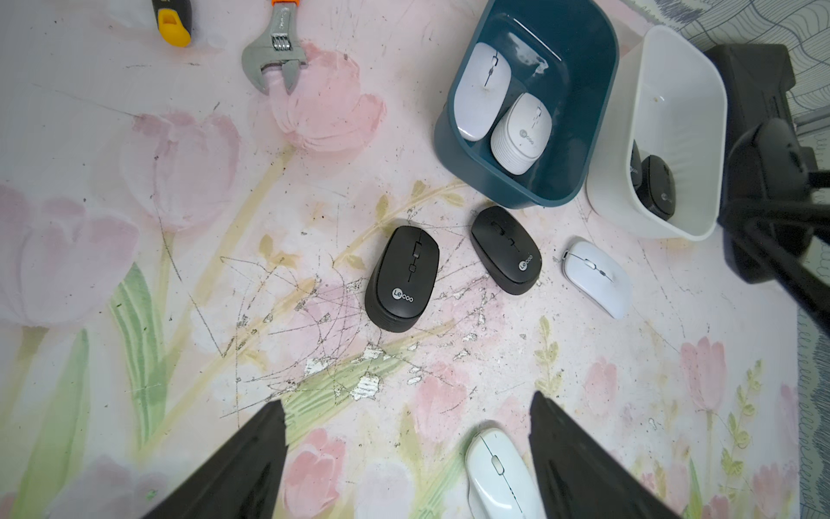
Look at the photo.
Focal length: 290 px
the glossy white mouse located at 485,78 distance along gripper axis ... 0.30 m
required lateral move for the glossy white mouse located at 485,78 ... right
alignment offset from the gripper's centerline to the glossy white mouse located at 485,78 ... 0.08 m right, then 0.10 m up
